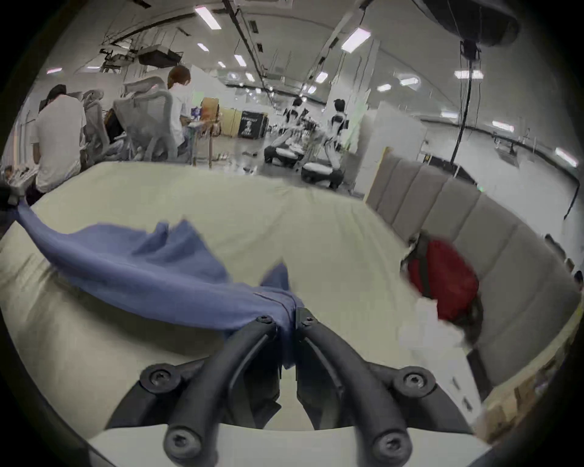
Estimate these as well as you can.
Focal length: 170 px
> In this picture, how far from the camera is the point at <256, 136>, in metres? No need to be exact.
6.01 m.
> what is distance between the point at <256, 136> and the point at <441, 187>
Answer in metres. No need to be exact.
6.91 m.
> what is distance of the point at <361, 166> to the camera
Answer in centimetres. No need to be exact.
259 cm.
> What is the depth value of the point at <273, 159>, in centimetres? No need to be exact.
328 cm.
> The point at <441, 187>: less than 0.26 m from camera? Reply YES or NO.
NO.
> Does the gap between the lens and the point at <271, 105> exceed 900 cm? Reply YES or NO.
NO.
